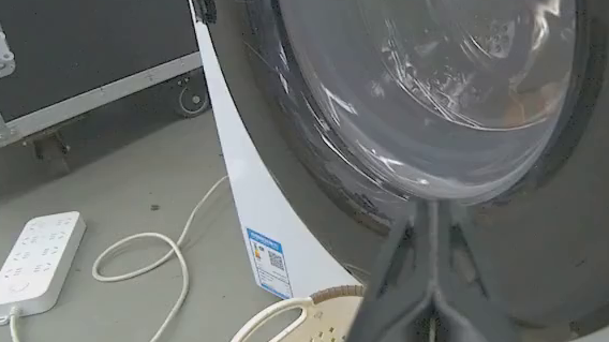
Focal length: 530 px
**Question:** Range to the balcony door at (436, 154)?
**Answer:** Not found.

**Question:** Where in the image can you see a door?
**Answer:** (422, 8)

